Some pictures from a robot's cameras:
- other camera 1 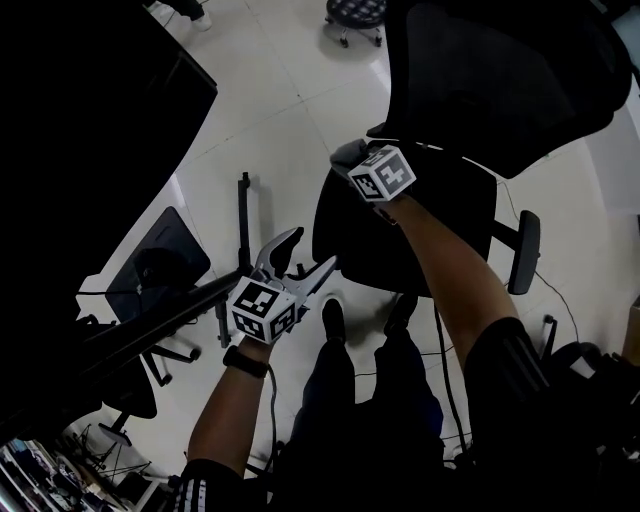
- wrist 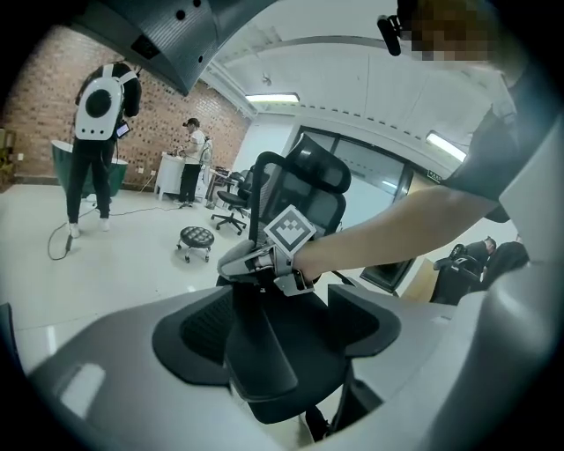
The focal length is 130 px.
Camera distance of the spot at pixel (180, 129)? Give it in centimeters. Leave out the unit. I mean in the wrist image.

193

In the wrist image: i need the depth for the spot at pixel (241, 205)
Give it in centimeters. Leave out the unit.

204

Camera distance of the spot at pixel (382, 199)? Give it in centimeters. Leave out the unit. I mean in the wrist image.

242

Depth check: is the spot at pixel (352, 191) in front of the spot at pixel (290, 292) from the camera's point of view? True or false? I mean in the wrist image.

False

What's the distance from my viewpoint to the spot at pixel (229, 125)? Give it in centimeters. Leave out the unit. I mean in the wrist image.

283

